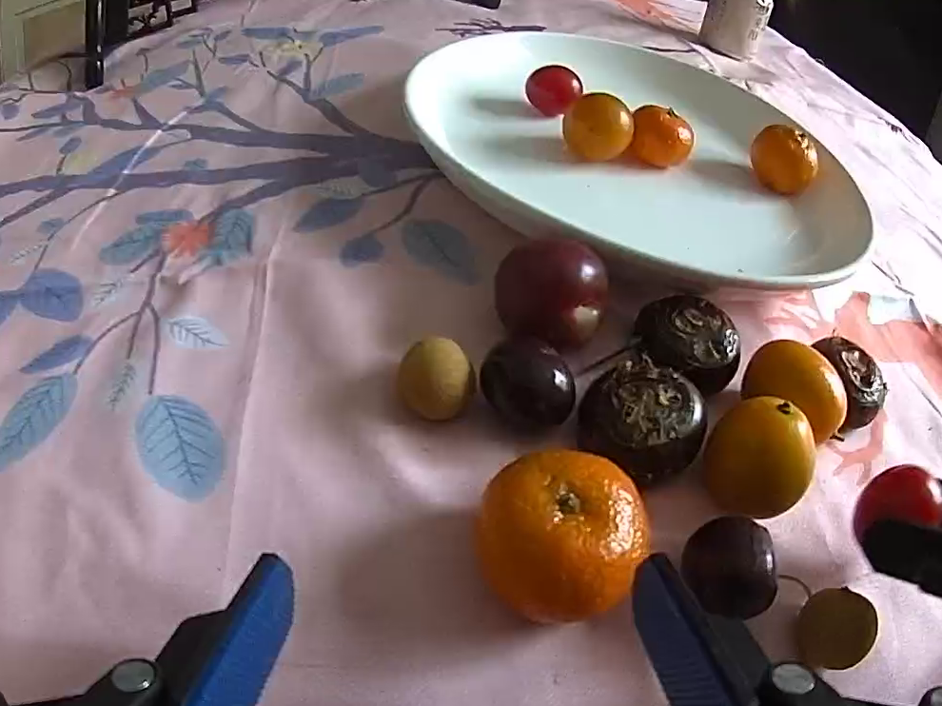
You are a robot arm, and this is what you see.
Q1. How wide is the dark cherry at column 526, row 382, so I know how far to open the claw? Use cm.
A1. 3.0 cm

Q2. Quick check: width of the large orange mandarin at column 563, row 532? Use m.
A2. 0.042 m

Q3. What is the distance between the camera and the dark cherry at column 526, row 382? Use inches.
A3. 6.7 in

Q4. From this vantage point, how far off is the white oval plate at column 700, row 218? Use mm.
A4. 259 mm

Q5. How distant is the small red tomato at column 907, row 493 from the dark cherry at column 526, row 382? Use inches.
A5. 4.8 in

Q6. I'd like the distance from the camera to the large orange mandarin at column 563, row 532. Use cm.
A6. 13.0 cm

